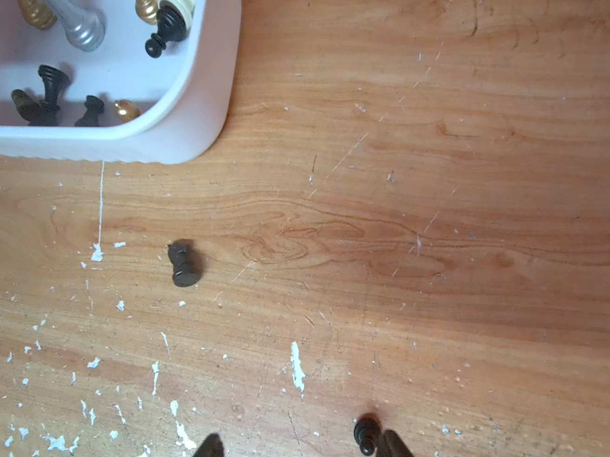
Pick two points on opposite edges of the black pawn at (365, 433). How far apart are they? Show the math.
Actual span ≈ 2.3 cm
Edges: (360, 450), (372, 412)
Apparent span = √((372 − 360)² + (450 − 412)²) = 40 px
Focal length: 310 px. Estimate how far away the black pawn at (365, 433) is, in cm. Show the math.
Depth = focal length × actual span ÷ apparent span = 310 × 2.3 ÷ 40 = 17.8 cm
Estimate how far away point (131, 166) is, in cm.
24.3
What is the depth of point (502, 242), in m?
0.182
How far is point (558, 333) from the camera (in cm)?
17.2
